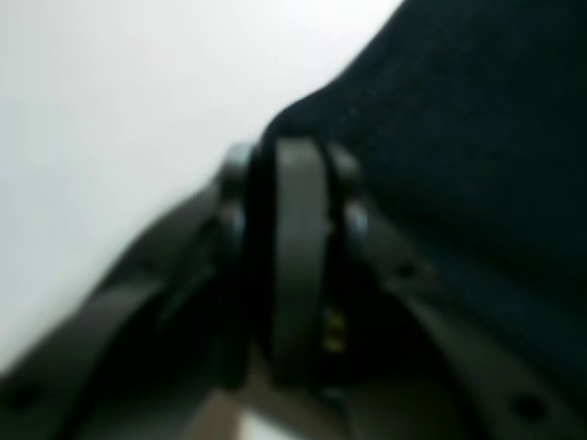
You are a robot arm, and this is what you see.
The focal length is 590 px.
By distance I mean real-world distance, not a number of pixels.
Query: The point at (x=493, y=158) and the point at (x=559, y=168): distance?
Result: They're about 20 millimetres apart.
Query: Next, the distance between the point at (x=468, y=162) and the point at (x=47, y=390).
Result: I'd say 123 millimetres.
Query: At what distance from the camera does the point at (x=254, y=18) appear?
Result: It's roughly 146 millimetres from the lens.
Query: Estimate, in the real 3D scene, the distance from the point at (x=254, y=18) to the point at (x=148, y=75).
Result: I'd say 30 millimetres.
Query: At what distance from the camera does the point at (x=47, y=390) appear?
Result: It's roughly 62 millimetres from the lens.
Query: Between the point at (x=148, y=75) and the point at (x=559, y=168), which is nearer the lens?
Result: The point at (x=148, y=75) is nearer.
Query: how far away is the point at (x=379, y=107) from the camera in this shot
Result: Looks like 150 millimetres.
Query: I'd like the distance from the camera to the point at (x=468, y=162).
Result: Roughly 156 millimetres from the viewpoint.
